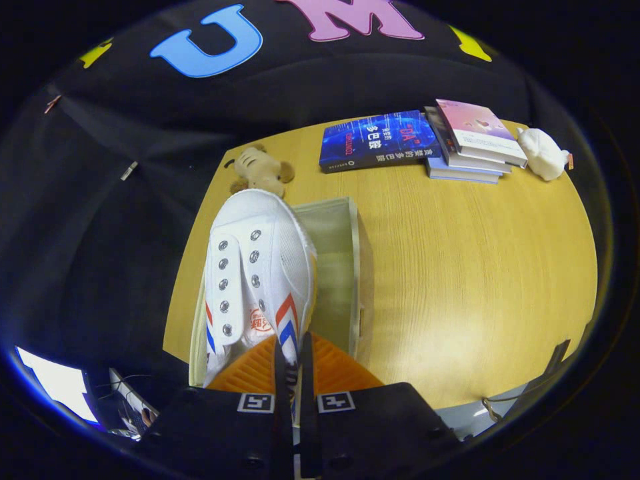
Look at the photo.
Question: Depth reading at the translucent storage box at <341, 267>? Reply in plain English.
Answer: In camera coordinates, the translucent storage box at <341, 267> has a depth of 368 mm.

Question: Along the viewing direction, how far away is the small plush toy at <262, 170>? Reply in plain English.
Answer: The z-distance from the camera to the small plush toy at <262, 170> is 498 mm.

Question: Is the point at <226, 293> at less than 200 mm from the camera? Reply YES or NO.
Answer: YES

